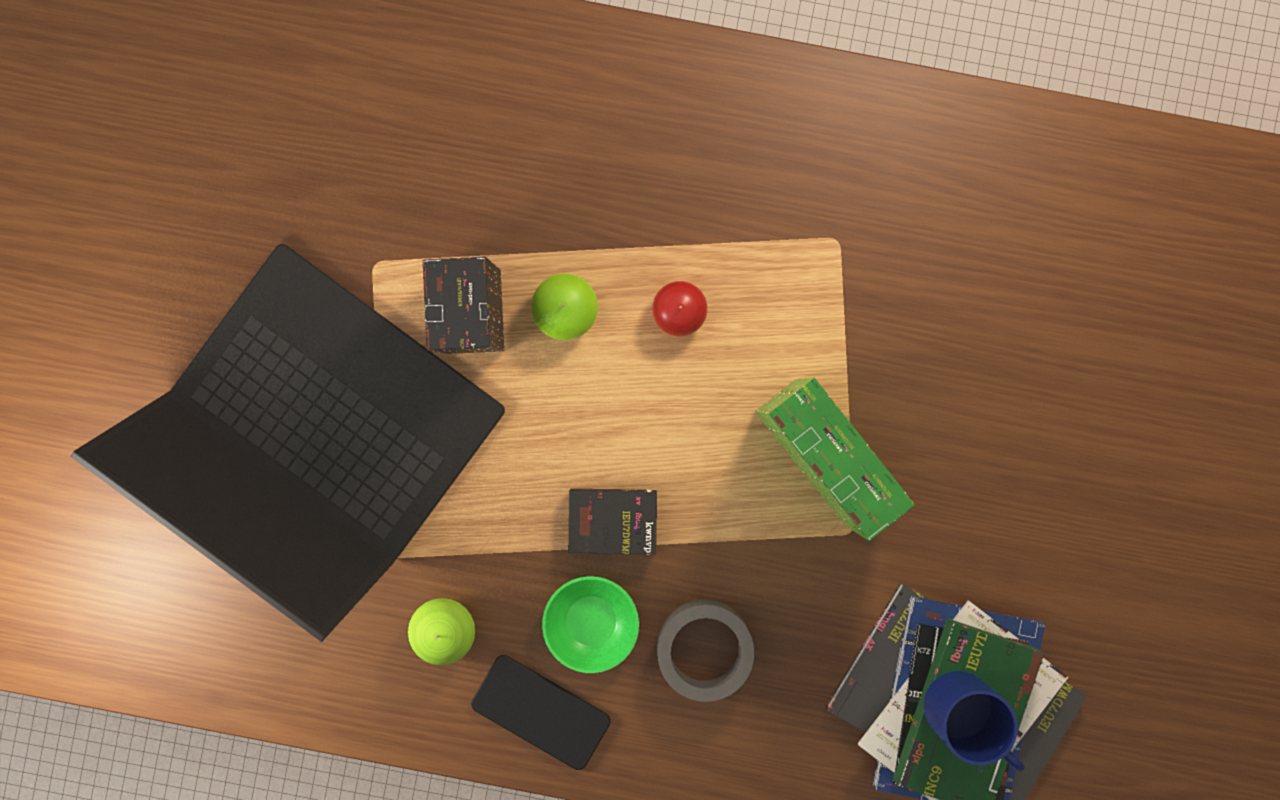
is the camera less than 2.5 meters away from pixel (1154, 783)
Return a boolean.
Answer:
True
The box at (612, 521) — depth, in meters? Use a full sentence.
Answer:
The estimated depth of the box at (612, 521) from the camera is 1.76 meters.
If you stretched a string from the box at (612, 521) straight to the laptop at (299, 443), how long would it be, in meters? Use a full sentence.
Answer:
A straight line from the box at (612, 521) to the laptop at (299, 443) would be 0.35 meters long.
